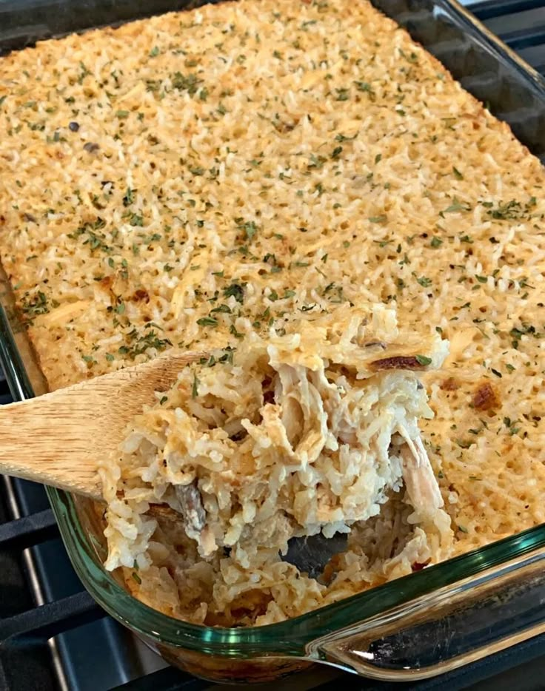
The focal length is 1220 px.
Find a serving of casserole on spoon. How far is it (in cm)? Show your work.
Pixel: (278, 462)
Edge pixels: (107, 563), (447, 347)
Size in the image = √((447 - 107)² + (563 - 347)²) = 403 px
Actual size ≈ 12.3 cm
Distance = focal length · actual size / size in the image = 1220 · 12.3 / 403 = 37.2 cm
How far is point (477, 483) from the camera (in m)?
0.427
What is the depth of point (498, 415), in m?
0.451
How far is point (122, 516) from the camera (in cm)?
36.9
